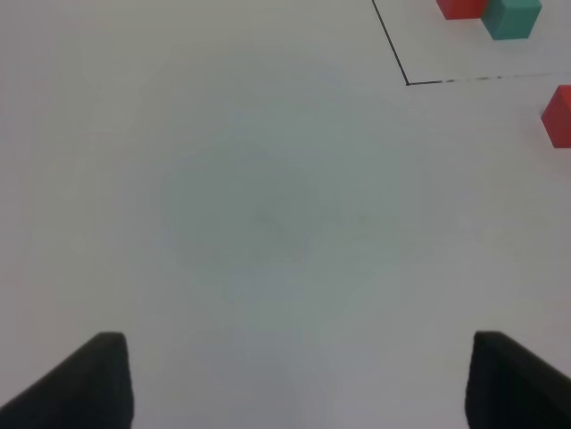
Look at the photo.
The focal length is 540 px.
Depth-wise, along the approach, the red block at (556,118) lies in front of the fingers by 36.5 centimeters.
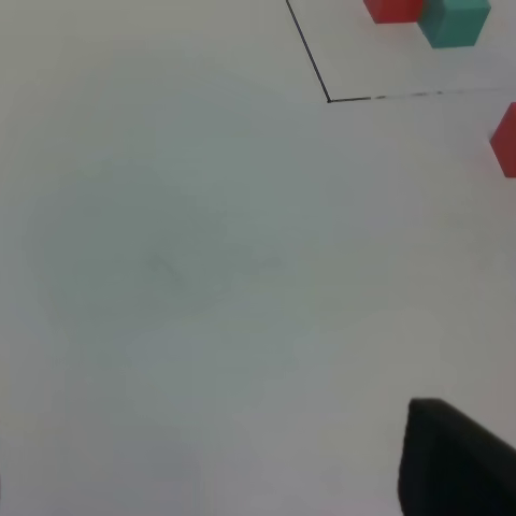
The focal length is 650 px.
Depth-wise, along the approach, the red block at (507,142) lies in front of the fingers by 36.8 centimeters.
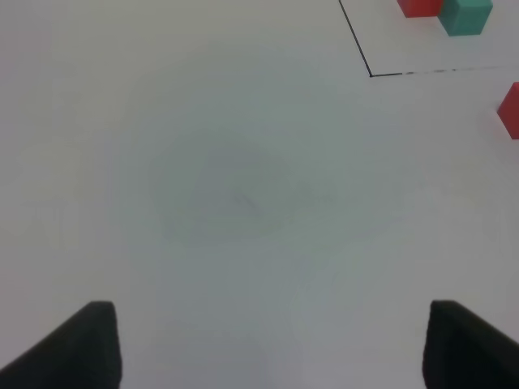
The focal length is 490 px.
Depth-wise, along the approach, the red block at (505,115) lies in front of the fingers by 36.7 centimeters.
